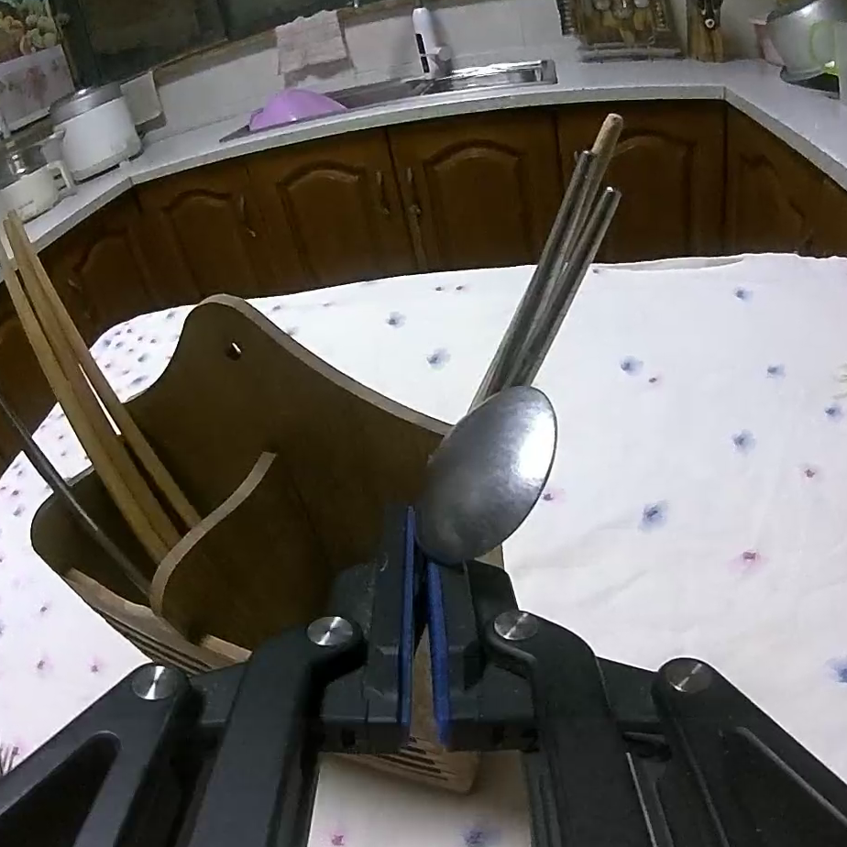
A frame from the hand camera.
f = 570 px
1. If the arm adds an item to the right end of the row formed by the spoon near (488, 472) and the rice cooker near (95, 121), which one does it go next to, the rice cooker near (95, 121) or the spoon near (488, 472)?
the spoon
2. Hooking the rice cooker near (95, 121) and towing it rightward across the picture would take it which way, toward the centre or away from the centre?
toward the centre
